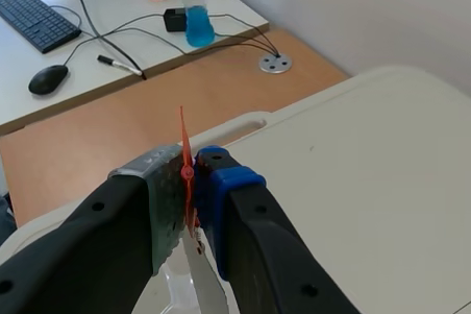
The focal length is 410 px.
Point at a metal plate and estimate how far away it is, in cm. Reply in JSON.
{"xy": [272, 65], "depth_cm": 92.6}
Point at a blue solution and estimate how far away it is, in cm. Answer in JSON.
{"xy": [200, 34], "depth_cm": 98.5}
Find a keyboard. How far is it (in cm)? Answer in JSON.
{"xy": [41, 24], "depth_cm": 110.3}
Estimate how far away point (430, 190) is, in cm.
38.7
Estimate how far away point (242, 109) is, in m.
0.834
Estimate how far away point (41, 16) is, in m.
1.135
